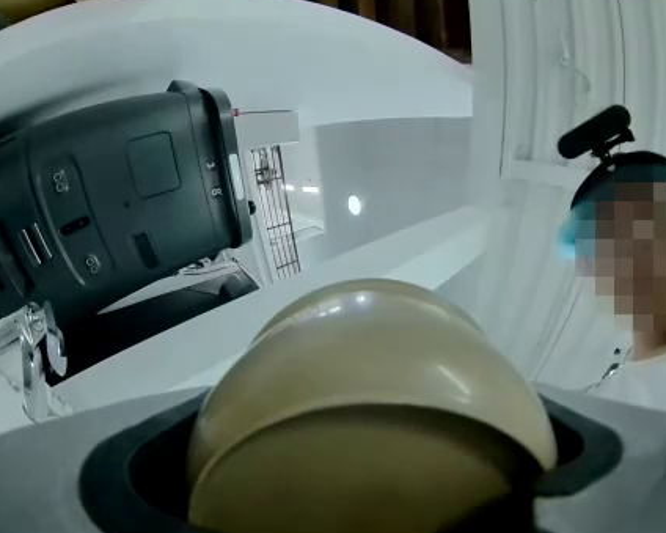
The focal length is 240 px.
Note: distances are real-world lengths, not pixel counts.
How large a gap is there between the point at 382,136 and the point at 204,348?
4.390 m

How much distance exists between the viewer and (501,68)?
2.973ft

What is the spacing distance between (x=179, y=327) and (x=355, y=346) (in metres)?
0.730

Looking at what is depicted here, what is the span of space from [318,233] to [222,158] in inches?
208.20

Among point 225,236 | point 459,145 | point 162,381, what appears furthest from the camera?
point 459,145

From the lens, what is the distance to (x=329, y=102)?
5.630 feet

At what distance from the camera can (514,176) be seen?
116.2cm

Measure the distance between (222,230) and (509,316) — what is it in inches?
81.34

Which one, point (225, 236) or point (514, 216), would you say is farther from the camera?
point (514, 216)

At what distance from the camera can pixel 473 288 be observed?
5.777 feet

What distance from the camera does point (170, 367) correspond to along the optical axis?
0.486 meters

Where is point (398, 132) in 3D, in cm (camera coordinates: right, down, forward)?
(103.7, -227.9, 361.6)

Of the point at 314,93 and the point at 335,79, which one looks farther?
the point at 314,93

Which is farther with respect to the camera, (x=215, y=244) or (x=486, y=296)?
(x=486, y=296)

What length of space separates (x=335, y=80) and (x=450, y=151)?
8.506 feet

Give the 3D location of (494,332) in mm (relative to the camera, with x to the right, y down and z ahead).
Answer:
(1418, 593, 1760)

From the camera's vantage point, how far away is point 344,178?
202.28 inches

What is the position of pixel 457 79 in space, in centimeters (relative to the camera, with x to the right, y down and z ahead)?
(65.6, -107.2, 102.0)

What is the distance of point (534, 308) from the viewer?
4.593ft

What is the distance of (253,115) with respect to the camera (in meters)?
1.724

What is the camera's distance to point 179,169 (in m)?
0.595

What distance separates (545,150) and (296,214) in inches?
216.84

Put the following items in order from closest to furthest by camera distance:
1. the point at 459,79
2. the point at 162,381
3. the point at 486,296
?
the point at 162,381 < the point at 459,79 < the point at 486,296
